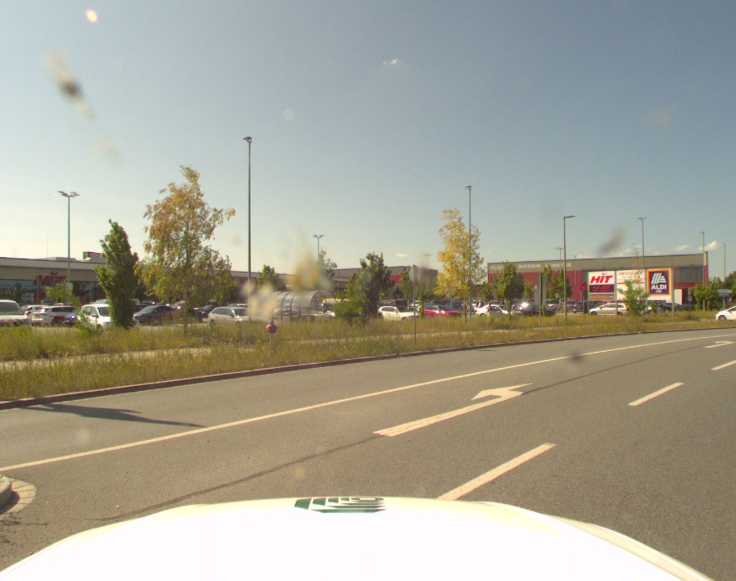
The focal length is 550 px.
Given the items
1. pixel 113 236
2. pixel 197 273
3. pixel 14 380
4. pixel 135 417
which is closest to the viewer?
pixel 135 417

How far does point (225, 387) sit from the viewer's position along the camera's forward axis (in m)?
9.75

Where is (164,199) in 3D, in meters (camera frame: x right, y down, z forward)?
(-7.43, -3.27, 19.31)

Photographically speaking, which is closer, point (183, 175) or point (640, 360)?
point (640, 360)

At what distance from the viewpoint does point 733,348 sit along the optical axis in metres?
17.6

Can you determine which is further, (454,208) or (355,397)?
(454,208)

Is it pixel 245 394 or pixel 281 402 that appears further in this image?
pixel 245 394

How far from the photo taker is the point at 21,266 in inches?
2182

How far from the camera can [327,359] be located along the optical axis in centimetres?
1377

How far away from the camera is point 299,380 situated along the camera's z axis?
10439mm

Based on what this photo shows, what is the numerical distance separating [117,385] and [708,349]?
16.5 m

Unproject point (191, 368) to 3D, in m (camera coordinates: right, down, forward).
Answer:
(-3.72, 1.61, 11.22)

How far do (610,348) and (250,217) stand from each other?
62.6 feet

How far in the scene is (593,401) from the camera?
8.21 m

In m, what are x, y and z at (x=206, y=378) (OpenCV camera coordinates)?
(-3.27, 1.74, 10.78)

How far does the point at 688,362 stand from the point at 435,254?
19504 millimetres

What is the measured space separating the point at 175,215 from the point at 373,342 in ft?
28.0

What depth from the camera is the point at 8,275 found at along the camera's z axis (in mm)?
58271

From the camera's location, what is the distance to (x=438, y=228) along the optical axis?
1288 inches

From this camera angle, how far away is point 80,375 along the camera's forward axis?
9754mm

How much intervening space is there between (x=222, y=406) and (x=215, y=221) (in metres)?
13.6

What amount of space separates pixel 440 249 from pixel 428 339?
51.9 feet

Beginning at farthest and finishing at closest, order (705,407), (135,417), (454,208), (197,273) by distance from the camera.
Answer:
(454,208)
(197,273)
(705,407)
(135,417)
